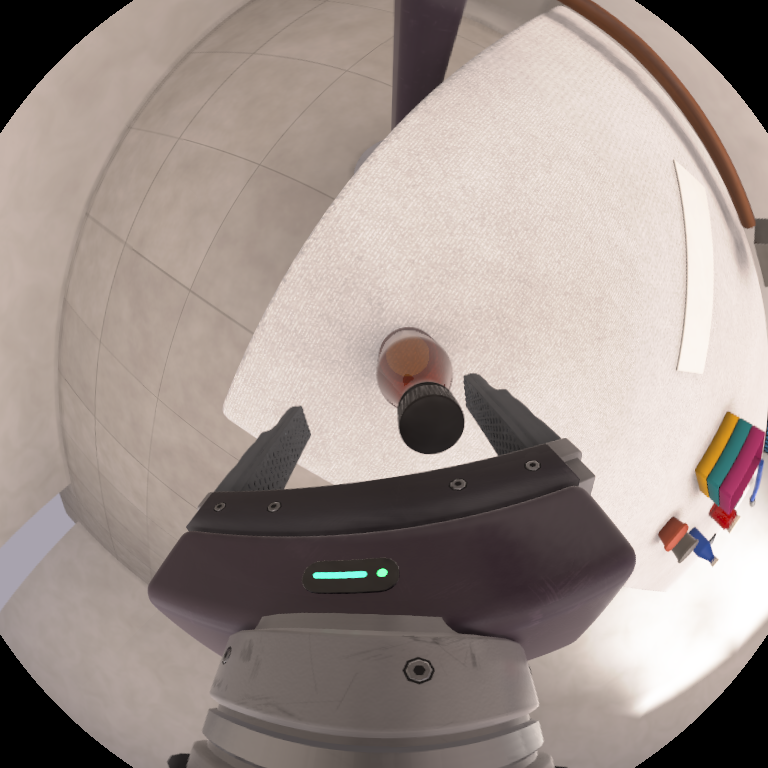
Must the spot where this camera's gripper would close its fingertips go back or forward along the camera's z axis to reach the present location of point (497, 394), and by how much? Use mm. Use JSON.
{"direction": "back", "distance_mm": 50}

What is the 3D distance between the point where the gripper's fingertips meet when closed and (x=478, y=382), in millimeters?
65

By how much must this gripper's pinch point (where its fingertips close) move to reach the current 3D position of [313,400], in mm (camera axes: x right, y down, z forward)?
(-73, 2, 93)

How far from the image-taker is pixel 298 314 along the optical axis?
0.25m

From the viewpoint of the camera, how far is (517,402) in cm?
12.1

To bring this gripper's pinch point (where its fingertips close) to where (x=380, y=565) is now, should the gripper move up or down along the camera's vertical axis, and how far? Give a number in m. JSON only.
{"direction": "down", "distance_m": 0.019}

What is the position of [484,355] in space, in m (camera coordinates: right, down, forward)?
(0.100, -0.028, 0.262)

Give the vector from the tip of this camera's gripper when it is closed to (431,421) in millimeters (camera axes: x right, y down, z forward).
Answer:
(21, 1, -67)

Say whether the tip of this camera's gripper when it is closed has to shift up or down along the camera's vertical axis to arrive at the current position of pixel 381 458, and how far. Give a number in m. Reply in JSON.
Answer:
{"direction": "down", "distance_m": 0.067}

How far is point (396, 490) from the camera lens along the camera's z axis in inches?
2.66

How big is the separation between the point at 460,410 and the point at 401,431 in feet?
0.09

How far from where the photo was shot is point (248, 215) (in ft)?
2.78

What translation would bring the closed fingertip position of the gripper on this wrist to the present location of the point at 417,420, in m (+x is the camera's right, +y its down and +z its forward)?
(0.015, 0.000, -0.067)

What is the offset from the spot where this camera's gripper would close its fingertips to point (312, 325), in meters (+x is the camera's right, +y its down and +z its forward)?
(-0.069, -0.072, 0.070)

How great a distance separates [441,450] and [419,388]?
3.0 centimetres

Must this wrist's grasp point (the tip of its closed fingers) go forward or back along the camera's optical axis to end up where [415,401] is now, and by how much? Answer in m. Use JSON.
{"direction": "back", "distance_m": 0.069}

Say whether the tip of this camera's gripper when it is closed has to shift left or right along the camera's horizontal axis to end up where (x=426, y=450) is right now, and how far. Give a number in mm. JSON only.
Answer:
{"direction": "right", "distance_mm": 19}

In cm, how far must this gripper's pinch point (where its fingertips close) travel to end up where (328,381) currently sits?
10.5

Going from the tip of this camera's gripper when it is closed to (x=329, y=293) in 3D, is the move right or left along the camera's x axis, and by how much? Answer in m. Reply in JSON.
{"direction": "left", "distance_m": 0.051}
